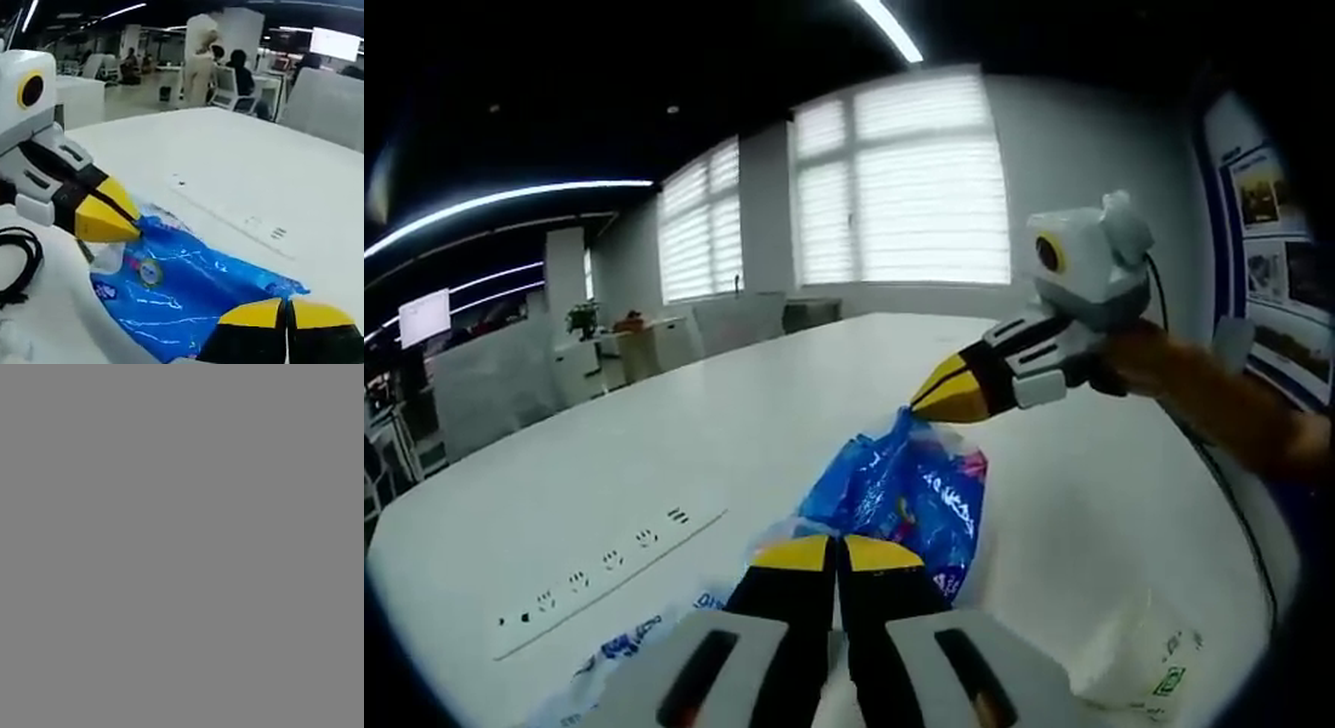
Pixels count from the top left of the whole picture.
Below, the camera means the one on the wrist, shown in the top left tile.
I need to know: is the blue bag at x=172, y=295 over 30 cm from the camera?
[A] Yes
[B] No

B

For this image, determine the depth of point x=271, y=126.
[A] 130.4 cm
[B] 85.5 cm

B

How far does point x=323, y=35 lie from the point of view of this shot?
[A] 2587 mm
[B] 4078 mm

A

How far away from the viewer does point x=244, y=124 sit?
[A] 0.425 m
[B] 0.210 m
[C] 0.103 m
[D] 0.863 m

D

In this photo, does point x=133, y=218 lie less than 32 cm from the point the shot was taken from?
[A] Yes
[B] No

A

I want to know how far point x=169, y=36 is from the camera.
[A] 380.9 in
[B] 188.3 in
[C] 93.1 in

B

